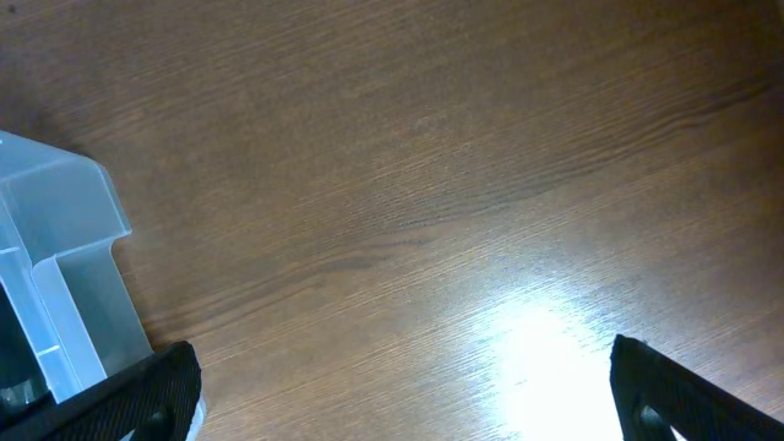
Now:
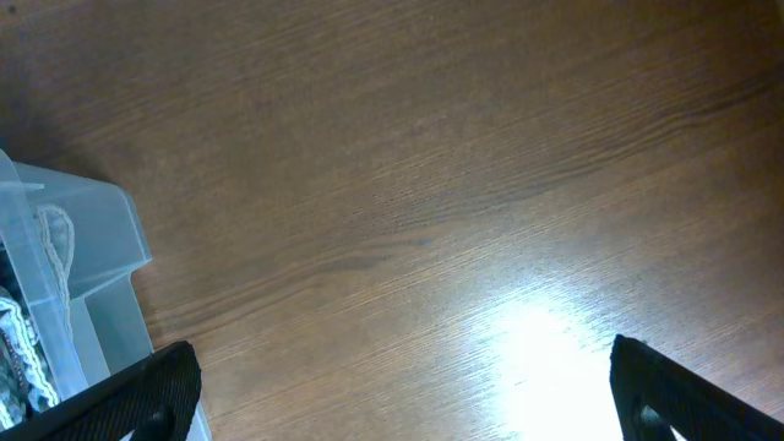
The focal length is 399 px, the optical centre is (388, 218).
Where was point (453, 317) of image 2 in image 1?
[453, 317]
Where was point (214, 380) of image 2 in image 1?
[214, 380]
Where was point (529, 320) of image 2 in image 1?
[529, 320]
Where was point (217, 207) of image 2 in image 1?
[217, 207]
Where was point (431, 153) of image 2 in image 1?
[431, 153]
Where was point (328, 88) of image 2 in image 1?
[328, 88]
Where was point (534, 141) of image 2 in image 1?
[534, 141]
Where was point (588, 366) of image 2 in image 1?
[588, 366]
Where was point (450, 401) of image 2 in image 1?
[450, 401]
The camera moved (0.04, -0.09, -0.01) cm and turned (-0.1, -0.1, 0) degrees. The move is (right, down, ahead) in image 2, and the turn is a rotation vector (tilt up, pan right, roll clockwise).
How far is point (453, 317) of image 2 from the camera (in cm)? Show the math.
Match in image 1: (453, 317)
Lens distortion: small
With the camera's turn undone = (453, 317) rotated by (0.1, 0.1, 0) degrees = (454, 316)
Disparity in x = 454 − 453 = 1 px, too small to triangulate
Depth ≈ 34.3 cm
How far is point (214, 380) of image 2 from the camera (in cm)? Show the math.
Match in image 1: (214, 380)
Lens distortion: small
With the camera's turn undone = (214, 380) rotated by (0.1, 0.1, 0) degrees = (215, 379)
Disparity in x = 215 − 214 = 1 px, too small to triangulate
Depth ≈ 32.6 cm
